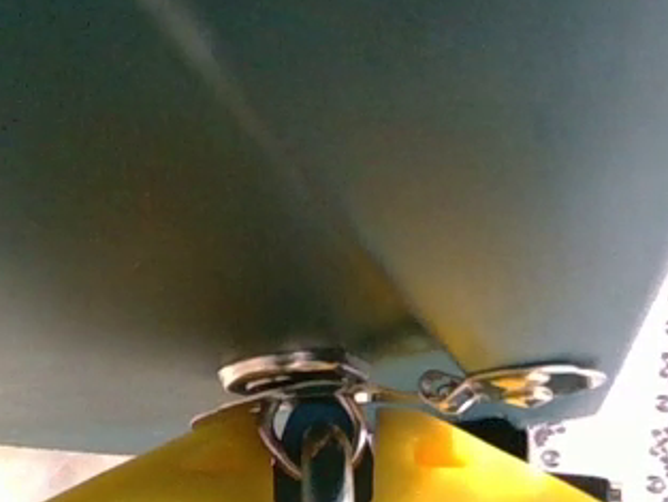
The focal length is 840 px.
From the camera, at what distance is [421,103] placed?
0.051 meters

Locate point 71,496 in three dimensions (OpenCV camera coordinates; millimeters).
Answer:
(-23, 21, 74)

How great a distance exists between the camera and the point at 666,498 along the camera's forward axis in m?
0.650

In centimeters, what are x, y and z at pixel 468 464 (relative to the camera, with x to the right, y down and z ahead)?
(1.3, 2.0, 8.2)

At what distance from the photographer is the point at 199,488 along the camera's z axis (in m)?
0.076

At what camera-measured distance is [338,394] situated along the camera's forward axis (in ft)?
0.270

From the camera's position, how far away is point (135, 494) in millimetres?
75

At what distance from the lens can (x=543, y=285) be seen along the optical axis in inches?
2.86

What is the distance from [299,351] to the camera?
0.084m

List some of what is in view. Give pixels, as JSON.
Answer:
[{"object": "key", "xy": [323, 500]}]

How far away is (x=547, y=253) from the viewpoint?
6.8cm
